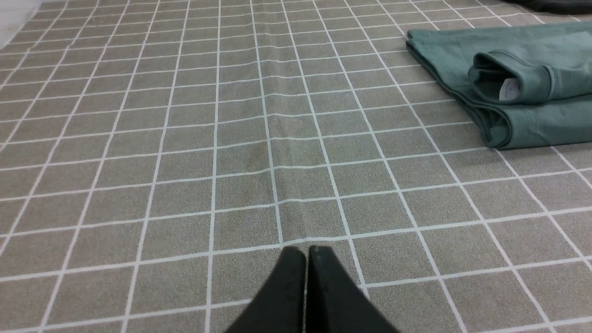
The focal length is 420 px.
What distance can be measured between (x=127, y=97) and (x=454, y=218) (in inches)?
13.40

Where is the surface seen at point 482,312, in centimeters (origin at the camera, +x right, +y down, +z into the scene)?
(10.8, 8.2, 24.5)

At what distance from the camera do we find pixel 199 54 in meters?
0.512

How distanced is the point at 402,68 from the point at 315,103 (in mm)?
122

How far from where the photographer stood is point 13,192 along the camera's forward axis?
332 millimetres

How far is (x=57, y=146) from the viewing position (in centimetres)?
37.6

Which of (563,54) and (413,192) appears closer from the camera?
(413,192)

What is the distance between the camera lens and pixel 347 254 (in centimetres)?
27.9

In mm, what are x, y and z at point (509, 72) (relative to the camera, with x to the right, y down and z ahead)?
(183, -86, 363)

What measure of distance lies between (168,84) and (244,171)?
6.95 inches

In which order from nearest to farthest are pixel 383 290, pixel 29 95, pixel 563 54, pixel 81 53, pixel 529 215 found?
pixel 383 290, pixel 529 215, pixel 563 54, pixel 29 95, pixel 81 53

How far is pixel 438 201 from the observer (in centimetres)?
31.3

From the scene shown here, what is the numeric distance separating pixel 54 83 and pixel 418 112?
39.1 centimetres

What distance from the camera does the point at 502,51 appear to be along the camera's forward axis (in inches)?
15.39

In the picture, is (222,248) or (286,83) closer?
(222,248)

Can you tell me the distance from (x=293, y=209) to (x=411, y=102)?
18.6cm

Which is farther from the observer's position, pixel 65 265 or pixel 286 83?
pixel 286 83

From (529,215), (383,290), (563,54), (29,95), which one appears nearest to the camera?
(383,290)

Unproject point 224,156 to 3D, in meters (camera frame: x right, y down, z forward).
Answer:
(-0.064, -0.013, 0.361)

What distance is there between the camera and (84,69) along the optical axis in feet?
1.602

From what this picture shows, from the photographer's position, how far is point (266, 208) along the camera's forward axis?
0.313 meters

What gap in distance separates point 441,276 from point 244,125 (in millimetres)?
223

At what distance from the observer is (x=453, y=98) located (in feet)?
1.380
